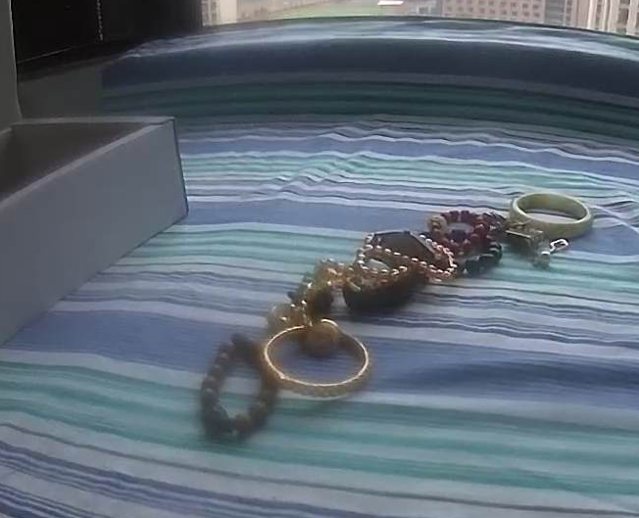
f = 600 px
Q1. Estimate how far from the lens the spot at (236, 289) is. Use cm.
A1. Around 46.4 centimetres

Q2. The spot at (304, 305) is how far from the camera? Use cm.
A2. Around 41.2 centimetres

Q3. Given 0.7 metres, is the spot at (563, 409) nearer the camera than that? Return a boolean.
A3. True

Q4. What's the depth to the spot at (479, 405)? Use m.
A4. Around 0.323 metres

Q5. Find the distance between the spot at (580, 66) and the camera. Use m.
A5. Around 0.755 metres

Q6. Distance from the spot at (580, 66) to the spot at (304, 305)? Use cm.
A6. Around 58.3 centimetres

